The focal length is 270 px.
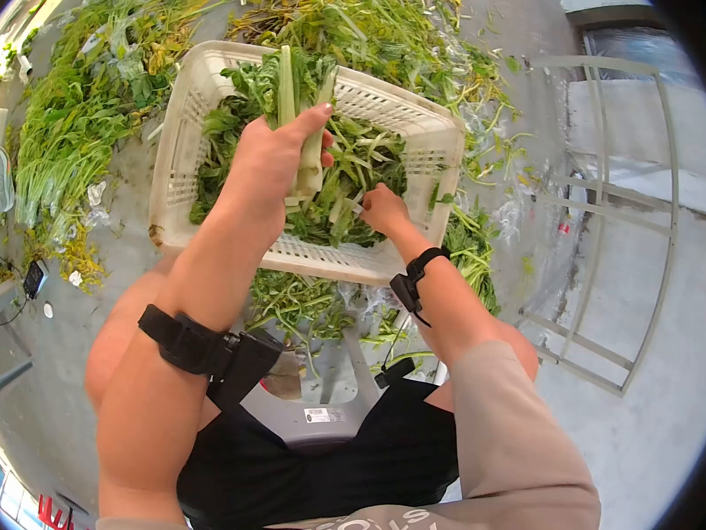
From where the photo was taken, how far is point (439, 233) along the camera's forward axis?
0.507 m

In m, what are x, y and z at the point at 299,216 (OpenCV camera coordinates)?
(-0.117, -0.108, 0.585)

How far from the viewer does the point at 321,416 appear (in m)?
0.435

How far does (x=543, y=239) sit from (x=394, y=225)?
3.643 ft

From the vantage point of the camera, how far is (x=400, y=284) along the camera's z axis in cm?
45.8

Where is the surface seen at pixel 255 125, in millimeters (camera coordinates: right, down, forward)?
(-84, -124, 206)

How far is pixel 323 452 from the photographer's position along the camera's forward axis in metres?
0.406

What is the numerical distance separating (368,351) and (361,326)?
107 millimetres

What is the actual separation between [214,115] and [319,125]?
15.90 inches

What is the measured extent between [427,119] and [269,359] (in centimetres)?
52.8

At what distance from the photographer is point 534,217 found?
3.486 feet

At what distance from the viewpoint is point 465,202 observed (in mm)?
886

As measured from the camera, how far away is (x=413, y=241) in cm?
46.6

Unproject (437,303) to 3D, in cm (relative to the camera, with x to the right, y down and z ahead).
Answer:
(12.0, 5.3, 36.7)

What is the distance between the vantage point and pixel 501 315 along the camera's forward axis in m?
1.132

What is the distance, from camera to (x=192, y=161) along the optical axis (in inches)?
18.58

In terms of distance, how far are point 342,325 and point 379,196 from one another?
0.474m

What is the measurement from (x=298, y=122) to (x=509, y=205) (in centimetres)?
103.4
